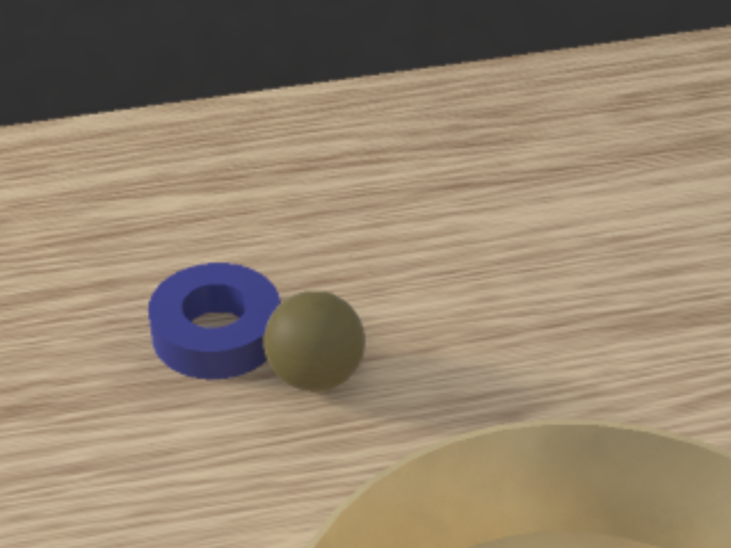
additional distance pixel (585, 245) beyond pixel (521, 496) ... 15.6 cm
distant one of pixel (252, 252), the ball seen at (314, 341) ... pixel (252, 252)
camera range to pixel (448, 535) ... 56.6 cm
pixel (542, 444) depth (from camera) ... 57.1 cm
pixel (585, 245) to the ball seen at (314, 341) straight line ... 18.6 cm
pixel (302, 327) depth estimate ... 61.5 cm
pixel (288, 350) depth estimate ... 61.6 cm
